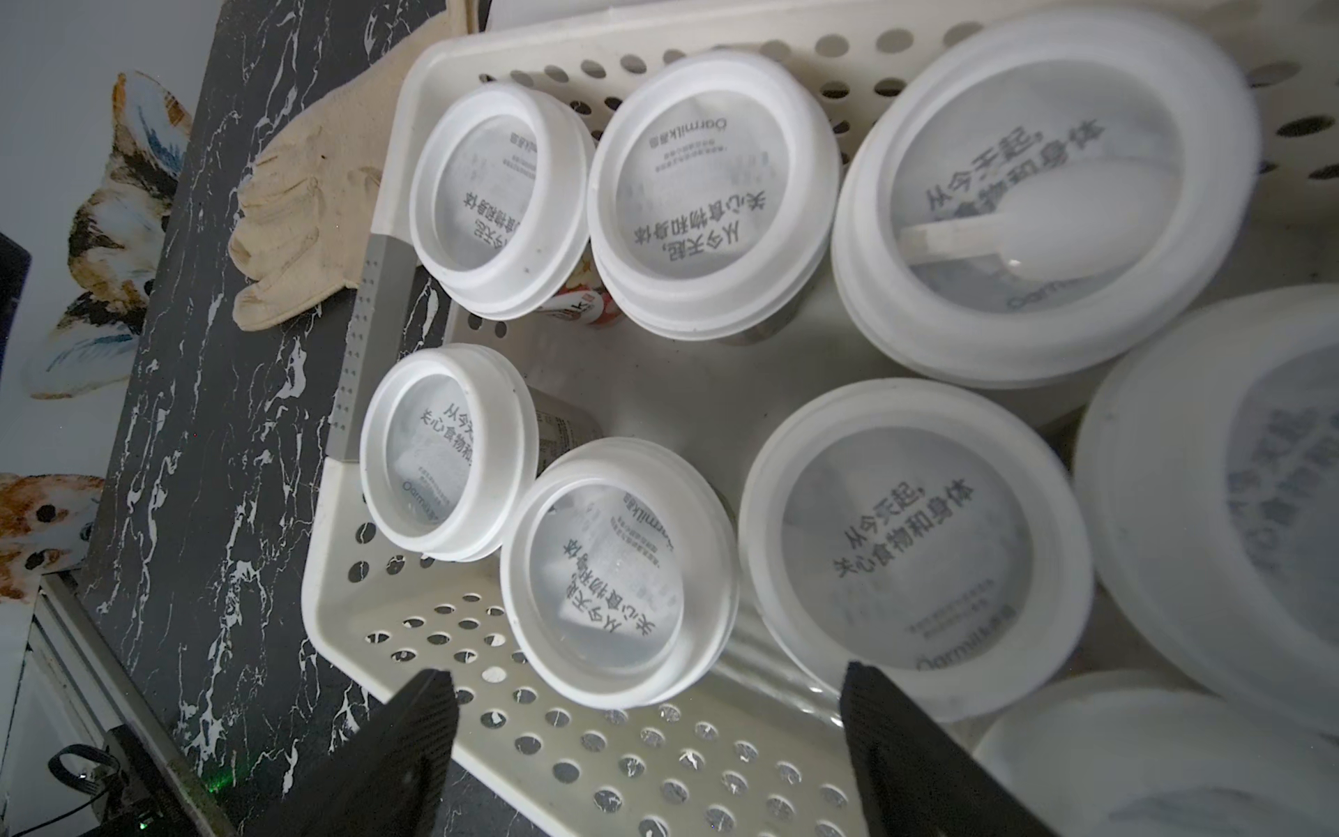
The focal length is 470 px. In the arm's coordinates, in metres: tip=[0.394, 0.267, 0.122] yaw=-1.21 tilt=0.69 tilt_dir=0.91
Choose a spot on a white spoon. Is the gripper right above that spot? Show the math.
White spoon: at (1081, 219)
Going straight down, the gripper lands at: (692, 651)
Error right in the picture ≈ 0.084 m
Error up in the picture ≈ 0.090 m
Picture right, in the arm's axes = (cos(yaw), sin(yaw)) = (cos(-1.21), sin(-1.21)) = (0.353, -0.936)
Picture up, in the arm's axes = (-sin(yaw), cos(yaw)) = (0.936, 0.353)
Move = error right × picture right + error up × picture up = 0.084 × (0.353, -0.936) + 0.090 × (0.936, 0.353) = (0.114, -0.047) m
New position = tip + move = (0.394, 0.267) + (0.114, -0.047) = (0.508, 0.220) m
Distance to move = √(0.114² + (-0.047)²) = 0.123 m
Lined up (within 0.02 m)? 0.123 ≥ 0.02, so no
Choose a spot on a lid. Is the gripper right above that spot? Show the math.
Lid: at (718, 158)
Going straight down, the gripper lands at: (692, 651)
Error right in the picture ≈ 0.008 m
Error up in the picture ≈ 0.122 m
Picture right, in the arm's axes = (cos(yaw), sin(yaw)) = (cos(-1.21), sin(-1.21)) = (0.353, -0.936)
Picture up, in the arm's axes = (-sin(yaw), cos(yaw)) = (0.936, 0.353)
Move = error right × picture right + error up × picture up = 0.008 × (0.353, -0.936) + 0.122 × (0.936, 0.353) = (0.117, 0.036) m
New position = tip + move = (0.394, 0.267) + (0.117, 0.036) = (0.511, 0.303) m
Distance to move = √(0.117² + 0.036²) = 0.122 m
Lined up (within 0.02 m)? 0.122 ≥ 0.02, so no
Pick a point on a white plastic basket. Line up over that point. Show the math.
White plastic basket: at (746, 765)
Going straight down, the gripper lands at: (692, 651)
Error right in the picture ≈ 0.002 m
Error up in the picture ≈ -0.052 m
Picture right, in the arm's axes = (cos(yaw), sin(yaw)) = (cos(-1.21), sin(-1.21)) = (0.353, -0.936)
Picture up, in the arm's axes = (-sin(yaw), cos(yaw)) = (0.936, 0.353)
Move = error right × picture right + error up × picture up = 0.002 × (0.353, -0.936) + (-0.052) × (0.936, 0.353) = (-0.048, -0.020) m
New position = tip + move = (0.394, 0.267) + (-0.048, -0.020) = (0.346, 0.247) m
Distance to move = √((-0.048)² + (-0.020)²) = 0.052 m
Lined up before the move (within 0.02 m)? 0.052 ≥ 0.02, so no
